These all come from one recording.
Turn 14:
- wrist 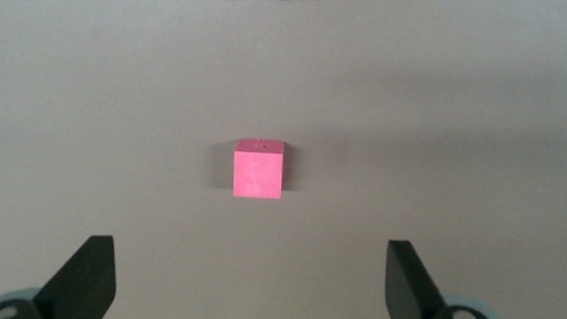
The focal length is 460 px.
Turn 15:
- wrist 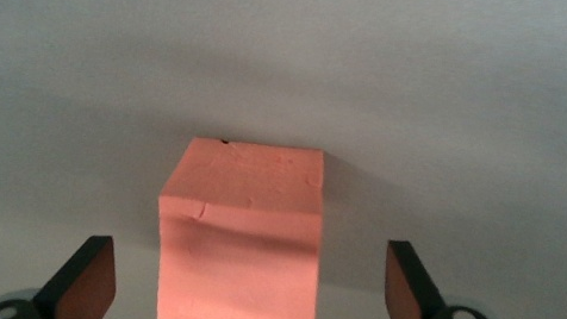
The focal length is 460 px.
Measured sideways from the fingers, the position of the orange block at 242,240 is 0.3 cm left.
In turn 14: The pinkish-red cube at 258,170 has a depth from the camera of 57.0 cm.
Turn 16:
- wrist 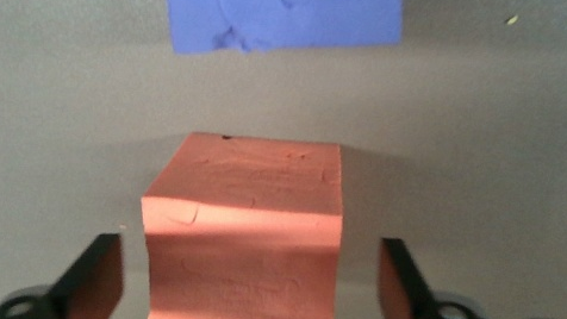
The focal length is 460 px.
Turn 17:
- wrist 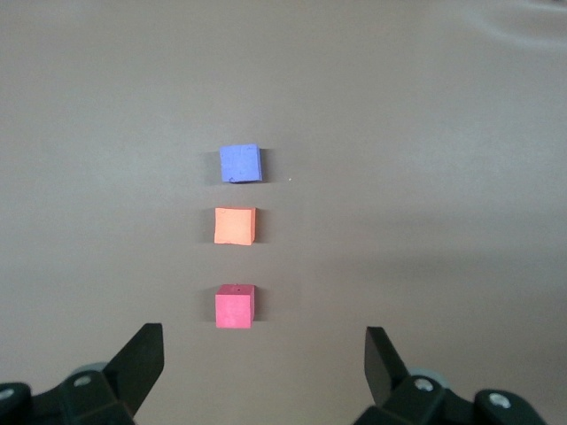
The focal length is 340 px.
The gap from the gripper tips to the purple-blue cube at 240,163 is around 42.8 cm.
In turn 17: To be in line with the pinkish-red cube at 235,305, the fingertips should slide 7.7 cm left.
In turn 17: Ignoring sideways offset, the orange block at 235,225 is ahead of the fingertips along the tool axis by 40.3 cm.
